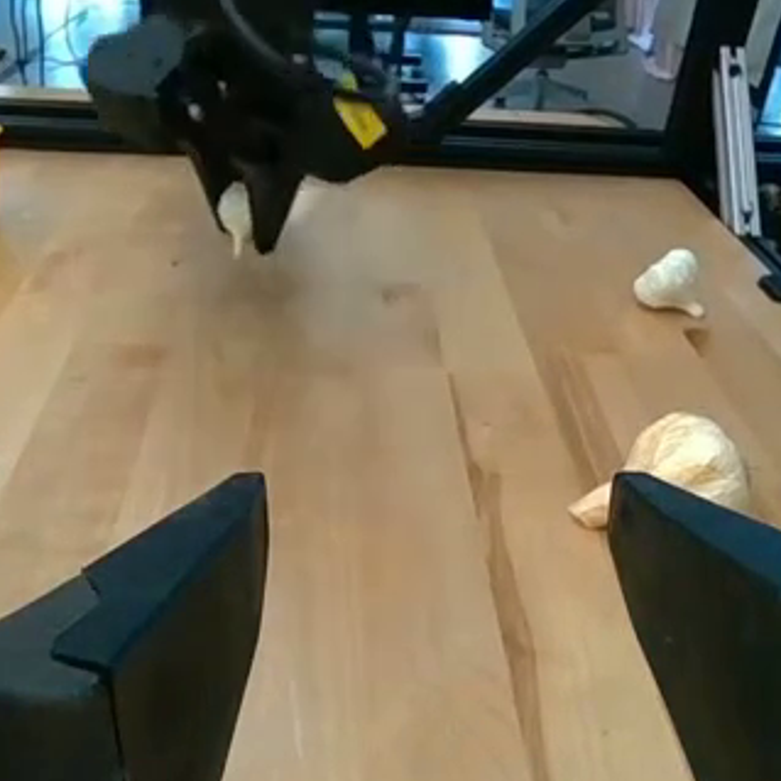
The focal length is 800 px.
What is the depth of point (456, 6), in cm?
112.8
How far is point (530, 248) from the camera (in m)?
0.531
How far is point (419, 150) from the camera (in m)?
0.642
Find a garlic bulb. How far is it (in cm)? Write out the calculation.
Location: (664, 287)
Opposite edges: (635, 284), (696, 284)
Apparent size = 696 − 635 = 61 px
Real size ≈ 3.5 cm
Distance from the camera = focal length × real size / apparent size = 800 × 3.5 / 61 = 45.9 cm
